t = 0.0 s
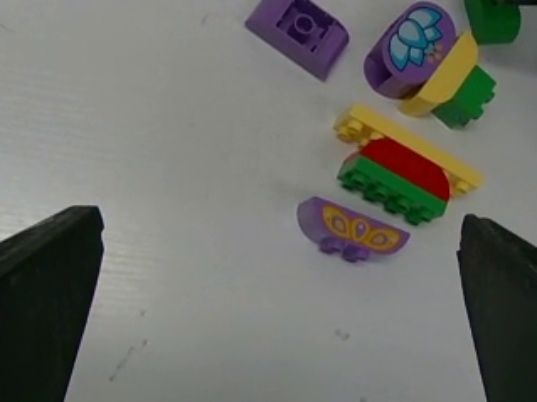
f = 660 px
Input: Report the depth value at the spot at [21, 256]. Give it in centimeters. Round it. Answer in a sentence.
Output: It's roughly 11 cm from the lens.
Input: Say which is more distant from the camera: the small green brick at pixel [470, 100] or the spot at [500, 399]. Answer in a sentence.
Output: I'd go with the small green brick at pixel [470, 100].
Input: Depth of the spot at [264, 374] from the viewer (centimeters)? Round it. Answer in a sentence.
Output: Its depth is about 39 cm.
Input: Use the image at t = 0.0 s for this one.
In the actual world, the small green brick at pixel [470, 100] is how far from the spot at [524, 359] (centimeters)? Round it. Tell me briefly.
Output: Roughly 34 cm in a straight line.
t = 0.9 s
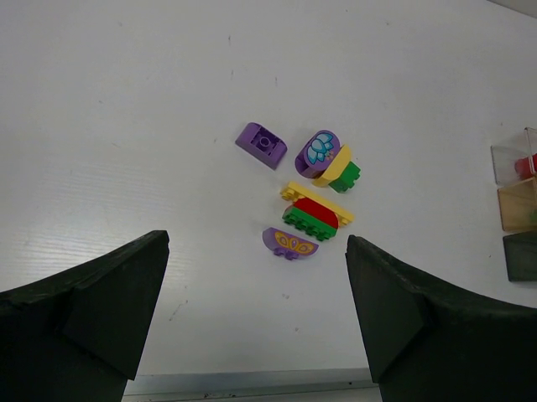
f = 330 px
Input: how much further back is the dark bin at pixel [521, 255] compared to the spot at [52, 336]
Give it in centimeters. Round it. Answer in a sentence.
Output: That's about 42 cm.
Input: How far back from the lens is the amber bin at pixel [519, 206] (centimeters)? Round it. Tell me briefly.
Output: 51 cm, roughly.
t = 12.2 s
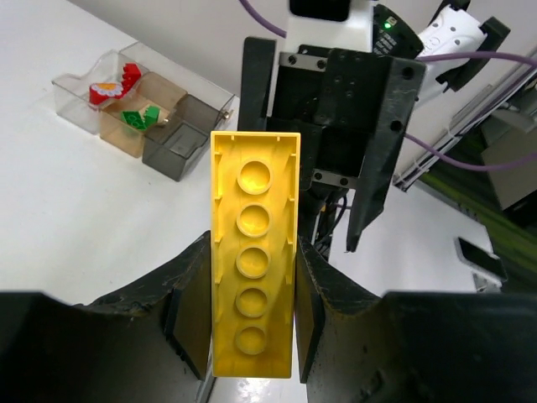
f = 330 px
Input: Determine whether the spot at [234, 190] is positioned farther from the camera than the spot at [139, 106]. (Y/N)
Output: N.
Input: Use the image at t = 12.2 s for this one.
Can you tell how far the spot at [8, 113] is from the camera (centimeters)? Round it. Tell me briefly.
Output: Maybe 51 cm.
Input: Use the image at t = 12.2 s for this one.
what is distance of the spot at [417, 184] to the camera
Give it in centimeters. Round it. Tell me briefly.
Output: Roughly 94 cm from the viewpoint.
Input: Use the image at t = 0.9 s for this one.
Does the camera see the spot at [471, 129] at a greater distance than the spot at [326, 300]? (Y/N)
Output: Y.
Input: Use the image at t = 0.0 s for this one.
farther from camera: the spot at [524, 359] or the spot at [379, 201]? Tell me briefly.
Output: the spot at [379, 201]
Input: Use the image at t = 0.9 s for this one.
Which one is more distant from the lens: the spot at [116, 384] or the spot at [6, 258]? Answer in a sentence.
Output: I'd go with the spot at [6, 258].
